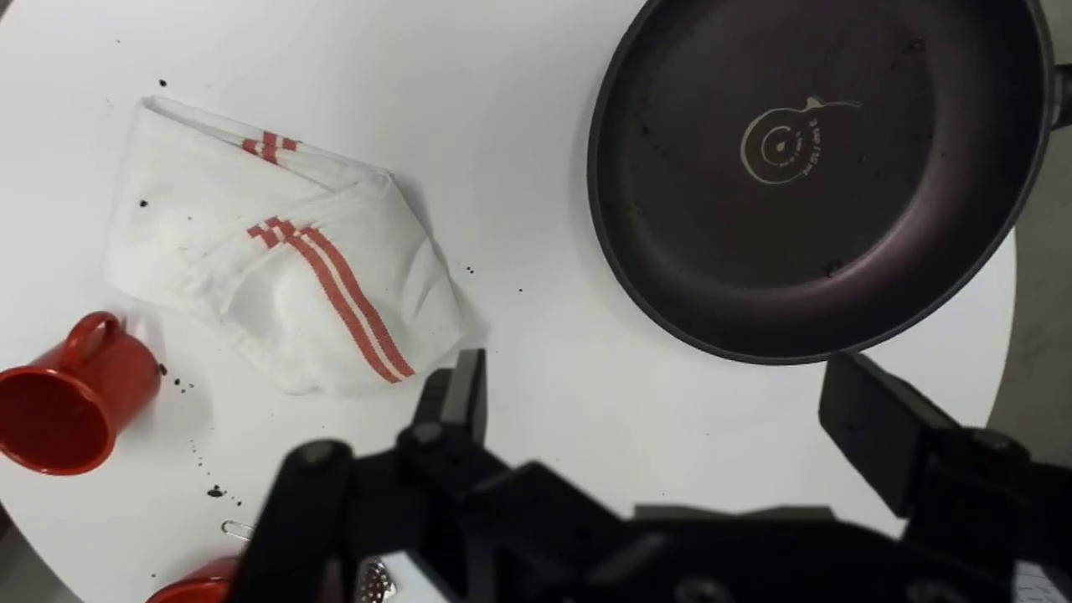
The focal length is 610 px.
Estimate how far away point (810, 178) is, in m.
0.472
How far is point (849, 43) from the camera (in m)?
0.436
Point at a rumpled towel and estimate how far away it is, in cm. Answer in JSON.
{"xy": [322, 259], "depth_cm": 43.8}
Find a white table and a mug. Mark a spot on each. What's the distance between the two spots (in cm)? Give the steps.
White table: pixel (519, 101), depth ≈ 44.3 cm
Mug: pixel (101, 384), depth ≈ 44.2 cm
Difference across the image ≈ 36.3 cm
Depth difference = 44.3 − 44.2 = 0.1 cm
Straight-line distance = √(difference across the image² + depth difference²) = √(36.3² + 0.1²) = 36.3 cm
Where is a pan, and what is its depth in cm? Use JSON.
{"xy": [846, 208], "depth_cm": 48.3}
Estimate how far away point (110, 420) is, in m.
0.441
